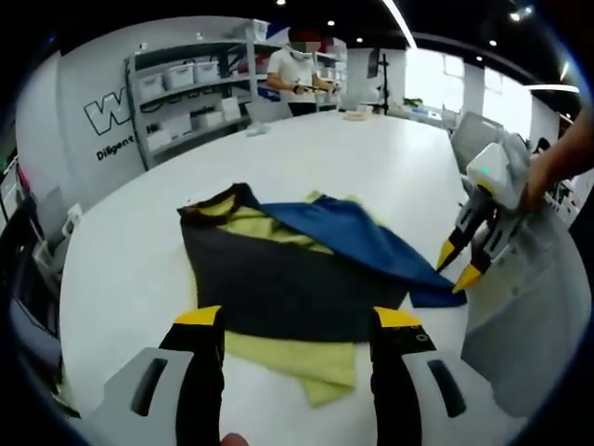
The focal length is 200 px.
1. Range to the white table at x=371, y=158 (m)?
0.591 meters
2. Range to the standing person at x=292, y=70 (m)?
1.319 meters
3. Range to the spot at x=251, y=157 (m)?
0.649 meters
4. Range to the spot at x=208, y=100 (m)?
2.214 meters
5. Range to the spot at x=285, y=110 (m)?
1.476 meters
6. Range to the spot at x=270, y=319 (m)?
0.198 meters
